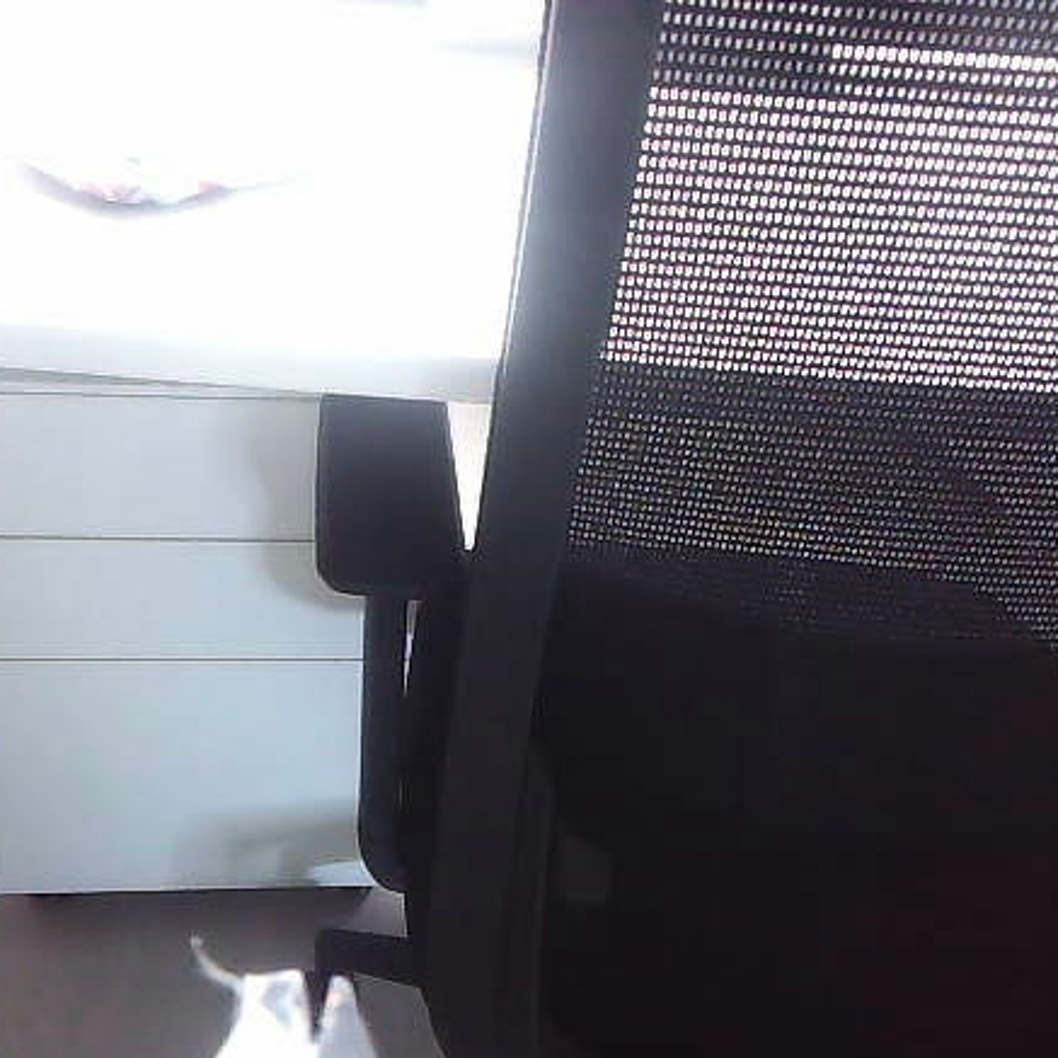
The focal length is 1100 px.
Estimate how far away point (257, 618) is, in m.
0.955
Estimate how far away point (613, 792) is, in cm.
53.5
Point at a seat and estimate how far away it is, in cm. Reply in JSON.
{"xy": [766, 788], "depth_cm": 52.7}
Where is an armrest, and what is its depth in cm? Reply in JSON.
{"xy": [388, 514], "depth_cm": 61.9}
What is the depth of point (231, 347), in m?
0.517
